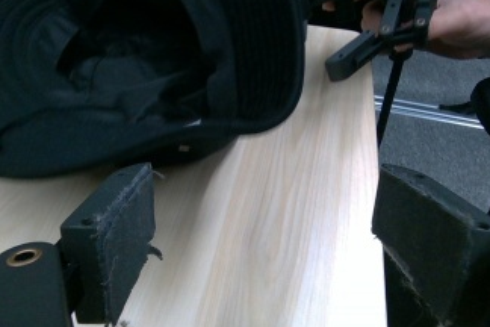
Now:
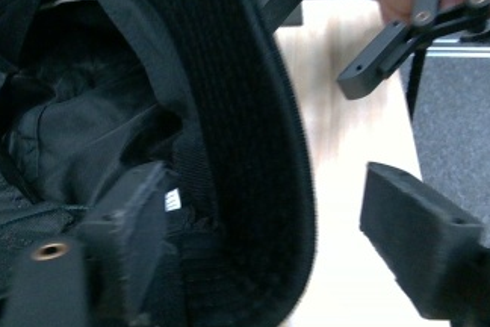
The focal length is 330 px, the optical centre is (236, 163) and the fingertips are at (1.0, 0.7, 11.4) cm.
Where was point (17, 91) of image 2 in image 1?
[81, 44]
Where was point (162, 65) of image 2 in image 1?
[211, 24]
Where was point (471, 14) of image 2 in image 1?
[415, 32]
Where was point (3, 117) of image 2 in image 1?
[69, 58]
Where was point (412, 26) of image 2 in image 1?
[378, 35]
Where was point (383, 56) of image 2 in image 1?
[358, 51]
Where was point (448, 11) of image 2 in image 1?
[403, 29]
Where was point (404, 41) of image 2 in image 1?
[372, 44]
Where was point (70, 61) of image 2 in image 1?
[123, 33]
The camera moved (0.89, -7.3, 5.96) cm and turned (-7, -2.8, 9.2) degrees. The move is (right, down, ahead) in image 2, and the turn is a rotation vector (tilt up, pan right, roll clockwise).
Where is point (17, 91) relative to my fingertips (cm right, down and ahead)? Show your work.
Match in image 1: (81, 44)
Lens distortion: small
With the camera's turn undone = (81, 44) rotated by (7, 2.8, -9.2) degrees = (73, 26)
Disparity in y = 26 − 91 = -65 px
Pixels from centre = 26 − 163 = -137 px
Depth = (focal length × move down − pixels from centre × move ahead) / disparity = (330 × (-7.3) − (-137) × 5.96) / (-65) = (-2409 − (-816.52)) / (-65) = -1592.48 / (-65) = 24.5 cm
Right of the camera ≈ -16.5 cm
Down from the camera ≈ -5.4 cm
From the fingertips = (right, down, depth) − fingertips = (-16.5, -5.4, 24.5) − (1.0, 0.7, 11.4) = (-17.5, -6.1, 13.1) cm
Between the fingers? no
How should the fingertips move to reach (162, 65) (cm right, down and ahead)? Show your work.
Match in image 1: (211, 24)
Lens distortion: small
With the camera's turn undone = (211, 24) rotated by (7, 2.8, -9.2) degrees = (200, -20)
Disparity in y = -20 − 65 = -85 px
Pixels from centre = -20 − 163 = -183 px
Depth = (focal length × move down − pixels from centre × move ahead) / disparity = (330 × (-7.3) − (-183) × 5.96) / (-85) = (-2409 − (-1090.68)) / (-85) = -1318.32 / (-85) = 15.5 cm
Right of the camera = (x − centre x) × depth / focal length = (162 − 236) × 15.5 / 330 = -3.5 cm
Down from the camera = (y − centre y) × depth / focal length = (65 − 163) × 15.5 / 330 = -4.6 cm
From the fingertips = (right, down, depth) − fingertips = (-3.5, -4.6, 15.5) − (1.0, 0.7, 11.4) = (-4.5, -5.3, 4.1) cm
Between the fingers? no
